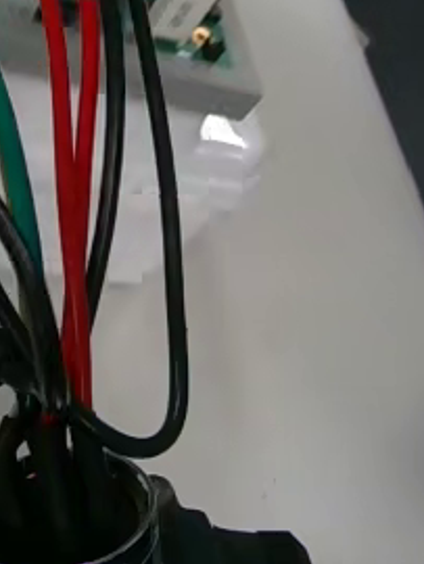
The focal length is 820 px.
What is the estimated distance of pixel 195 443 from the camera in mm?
379

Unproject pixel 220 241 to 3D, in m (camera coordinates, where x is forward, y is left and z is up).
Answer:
(0.453, -0.004, 0.023)

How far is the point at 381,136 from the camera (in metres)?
0.594

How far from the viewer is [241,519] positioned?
372mm

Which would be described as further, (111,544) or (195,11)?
(195,11)

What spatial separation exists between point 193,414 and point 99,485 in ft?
0.924

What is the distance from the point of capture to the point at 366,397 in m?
0.451

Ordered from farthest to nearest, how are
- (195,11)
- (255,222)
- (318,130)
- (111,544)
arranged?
(318,130), (255,222), (195,11), (111,544)

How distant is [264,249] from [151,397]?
0.422 ft

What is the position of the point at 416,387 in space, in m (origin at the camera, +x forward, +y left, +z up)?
(0.476, -0.110, -0.056)

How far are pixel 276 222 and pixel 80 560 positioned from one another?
1.292 feet

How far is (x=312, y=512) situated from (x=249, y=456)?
0.124ft

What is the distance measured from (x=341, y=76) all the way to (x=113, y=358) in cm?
33.1

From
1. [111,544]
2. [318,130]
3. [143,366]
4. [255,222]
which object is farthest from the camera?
[318,130]

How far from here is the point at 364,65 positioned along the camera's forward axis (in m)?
0.636

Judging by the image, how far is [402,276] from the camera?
0.522 meters

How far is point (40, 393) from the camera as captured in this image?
0.340 feet

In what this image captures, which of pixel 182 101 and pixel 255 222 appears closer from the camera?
pixel 182 101

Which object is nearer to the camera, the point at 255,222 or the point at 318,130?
the point at 255,222

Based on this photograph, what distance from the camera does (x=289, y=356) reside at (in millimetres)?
437

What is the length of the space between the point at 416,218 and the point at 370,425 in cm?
17.5

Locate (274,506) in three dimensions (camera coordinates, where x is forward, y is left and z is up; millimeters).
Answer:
(385, -26, -99)

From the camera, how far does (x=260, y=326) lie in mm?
436
